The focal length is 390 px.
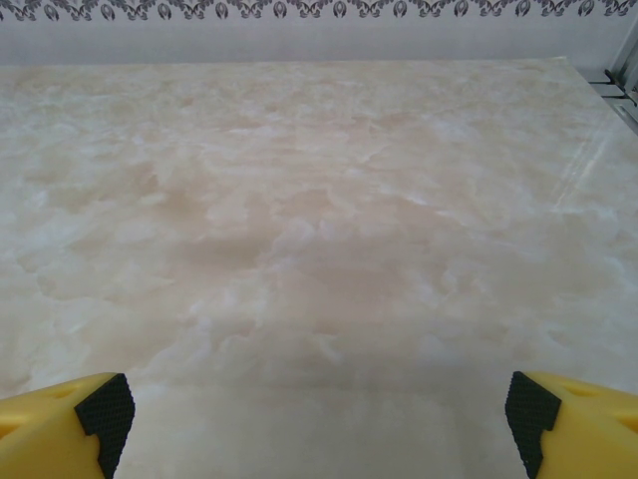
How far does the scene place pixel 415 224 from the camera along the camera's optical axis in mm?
246

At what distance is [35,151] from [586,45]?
0.526 metres

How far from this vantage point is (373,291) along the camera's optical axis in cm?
21.2

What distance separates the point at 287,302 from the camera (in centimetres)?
20.8

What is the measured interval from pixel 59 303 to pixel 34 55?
36.7 centimetres

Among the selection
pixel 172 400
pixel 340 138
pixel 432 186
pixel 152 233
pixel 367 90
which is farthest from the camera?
pixel 367 90

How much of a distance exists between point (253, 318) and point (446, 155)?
19.1 centimetres

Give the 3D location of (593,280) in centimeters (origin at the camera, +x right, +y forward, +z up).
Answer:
(15.1, 21.4, -2.0)

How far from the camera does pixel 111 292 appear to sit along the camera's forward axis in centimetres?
21.4

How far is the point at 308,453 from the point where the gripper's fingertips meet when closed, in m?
0.082

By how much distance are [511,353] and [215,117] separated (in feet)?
0.935

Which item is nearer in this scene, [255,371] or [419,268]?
[255,371]

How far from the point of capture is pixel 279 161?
29.2 cm

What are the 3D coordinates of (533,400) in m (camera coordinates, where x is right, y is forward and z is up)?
(0.046, 0.083, -0.034)

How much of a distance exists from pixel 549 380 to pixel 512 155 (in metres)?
0.251

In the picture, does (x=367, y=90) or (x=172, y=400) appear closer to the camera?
(x=172, y=400)

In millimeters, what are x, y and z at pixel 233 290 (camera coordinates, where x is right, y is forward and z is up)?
(-47, 214, -26)

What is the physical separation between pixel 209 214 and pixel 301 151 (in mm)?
90

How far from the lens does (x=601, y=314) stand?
0.653 ft

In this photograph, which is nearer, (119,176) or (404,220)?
(404,220)

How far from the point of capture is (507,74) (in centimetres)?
38.2

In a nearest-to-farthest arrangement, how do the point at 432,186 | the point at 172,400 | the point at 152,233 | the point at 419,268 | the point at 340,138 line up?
the point at 172,400, the point at 419,268, the point at 152,233, the point at 432,186, the point at 340,138

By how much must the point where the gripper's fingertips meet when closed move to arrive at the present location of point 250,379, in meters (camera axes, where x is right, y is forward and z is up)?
(-0.032, 0.087, -0.027)

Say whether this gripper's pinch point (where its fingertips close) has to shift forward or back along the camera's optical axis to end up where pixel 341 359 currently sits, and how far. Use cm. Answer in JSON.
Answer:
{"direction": "forward", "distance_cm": 9.3}

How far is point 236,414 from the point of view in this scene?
6.67 inches

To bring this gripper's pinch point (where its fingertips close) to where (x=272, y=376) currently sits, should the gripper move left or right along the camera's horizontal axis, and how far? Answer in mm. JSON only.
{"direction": "left", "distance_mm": 22}

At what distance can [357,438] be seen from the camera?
0.162 metres
